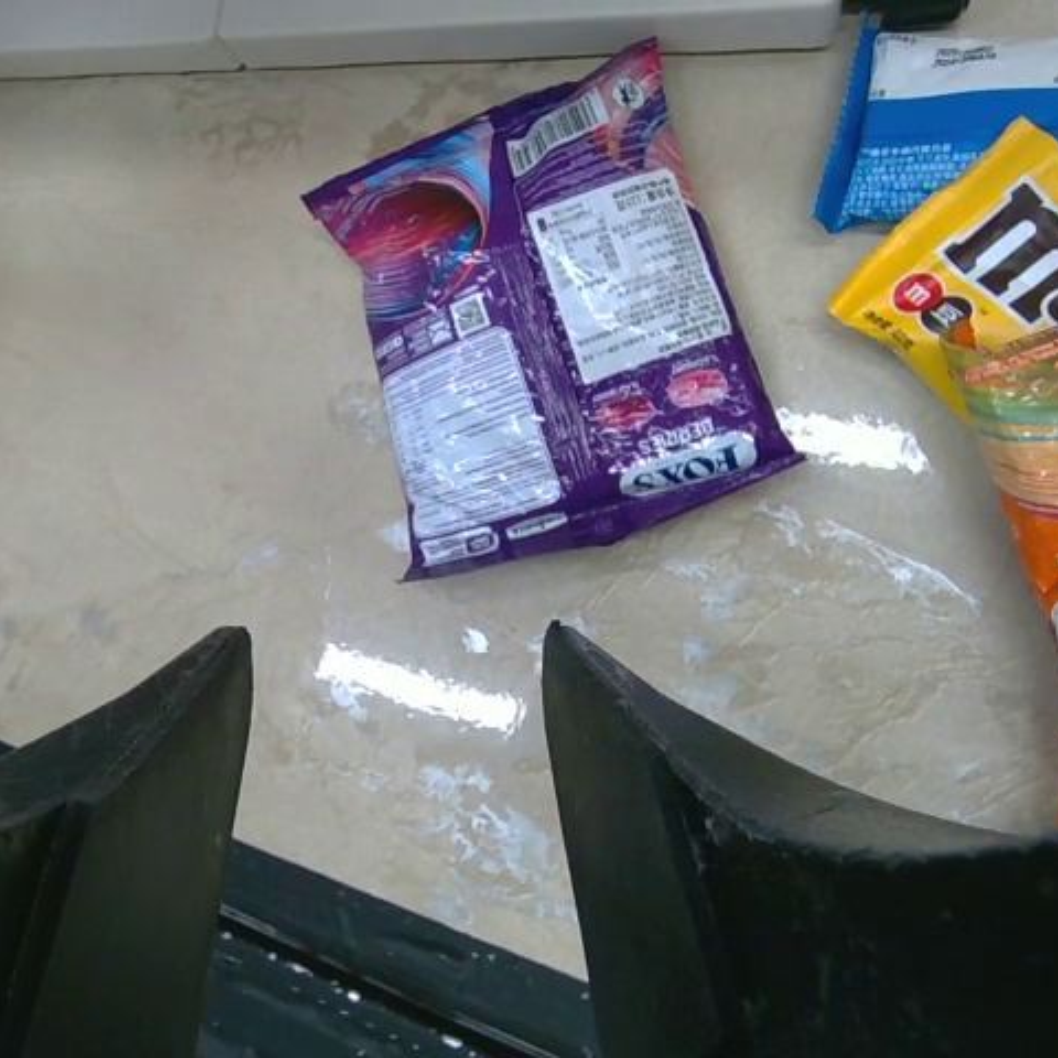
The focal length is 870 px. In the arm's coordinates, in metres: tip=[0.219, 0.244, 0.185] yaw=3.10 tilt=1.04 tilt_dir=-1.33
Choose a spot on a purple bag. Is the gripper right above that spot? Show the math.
Purple bag: pixel (576, 397)
Going straight down, the gripper lands at: (609, 637)
Error right in the picture ≈ -0.003 m
Error up in the picture ≈ 0.079 m
Picture right, in the arm's axes = (cos(yaw), sin(yaw)) = (cos(3.10), sin(3.10)) = (-0.999, 0.042)
Picture up, in the arm's axes = (-sin(yaw), cos(yaw)) = (-0.042, -0.999)
Move = error right × picture right + error up × picture up = -0.003 × (-0.999, 0.042) + 0.079 × (-0.042, -0.999) = (0.000, -0.079) m
New position = tip + move = (0.219, 0.244) + (0.000, -0.079) = (0.219, 0.165) m
Distance to move = √(0.000² + (-0.079)²) = 0.079 m
Lined up (within 0.02 m)? 0.079 ≥ 0.02, so no
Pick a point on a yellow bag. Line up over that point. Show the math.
Yellow bag: pixel (992, 252)
Going straight down, the gripper lands at: (609, 637)
Error right in the picture ≈ 0.116 m
Error up in the picture ≈ 0.108 m
Picture right, in the arm's axes = (cos(yaw), sin(yaw)) = (cos(3.10), sin(3.10)) = (-0.999, 0.042)
Picture up, in the arm's axes = (-sin(yaw), cos(yaw)) = (-0.042, -0.999)
Move = error right × picture right + error up × picture up = 0.116 × (-0.999, 0.042) + 0.108 × (-0.042, -0.999) = (-0.120, -0.103) m
New position = tip + move = (0.219, 0.244) + (-0.120, -0.103) = (0.099, 0.141) m
Distance to move = √((-0.120)² + (-0.103)²) = 0.158 m
Already lined up (within 0.02 m)? 0.158 ≥ 0.02, so no
